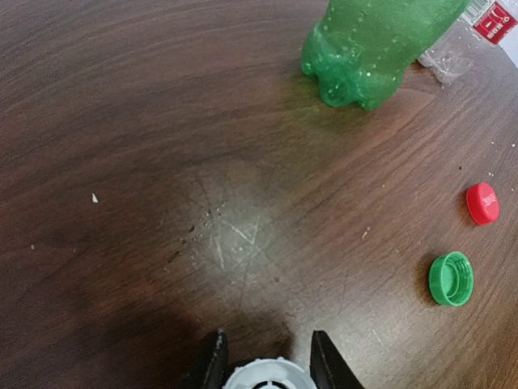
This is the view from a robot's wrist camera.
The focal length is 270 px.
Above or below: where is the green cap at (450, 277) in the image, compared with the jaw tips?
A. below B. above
B.
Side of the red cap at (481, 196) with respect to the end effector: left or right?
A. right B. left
A.
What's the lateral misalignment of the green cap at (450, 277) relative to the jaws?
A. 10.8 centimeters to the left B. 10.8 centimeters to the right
B.
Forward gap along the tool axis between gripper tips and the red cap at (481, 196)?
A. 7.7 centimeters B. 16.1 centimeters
A.
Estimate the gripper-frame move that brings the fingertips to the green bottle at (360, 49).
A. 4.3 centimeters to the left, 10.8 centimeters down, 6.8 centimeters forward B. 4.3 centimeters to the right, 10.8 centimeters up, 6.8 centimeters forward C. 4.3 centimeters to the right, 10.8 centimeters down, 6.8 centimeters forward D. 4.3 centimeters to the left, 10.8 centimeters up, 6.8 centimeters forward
B.
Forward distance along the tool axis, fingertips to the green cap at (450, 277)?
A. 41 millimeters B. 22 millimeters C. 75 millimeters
A.
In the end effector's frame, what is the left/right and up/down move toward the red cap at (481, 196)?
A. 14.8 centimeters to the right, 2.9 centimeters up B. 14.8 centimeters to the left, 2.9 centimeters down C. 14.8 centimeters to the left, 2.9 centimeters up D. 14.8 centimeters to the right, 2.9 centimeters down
A.
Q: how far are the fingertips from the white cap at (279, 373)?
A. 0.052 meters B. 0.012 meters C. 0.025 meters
B.
